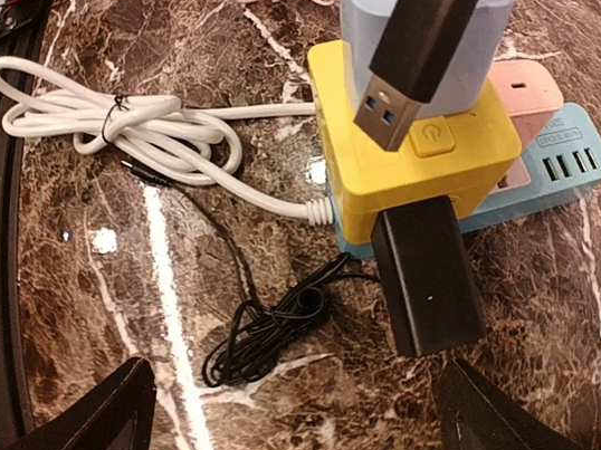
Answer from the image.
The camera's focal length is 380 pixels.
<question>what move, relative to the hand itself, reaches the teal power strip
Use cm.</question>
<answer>14.0 cm to the right, 3.0 cm up and 9.4 cm forward in the hand's frame.</answer>
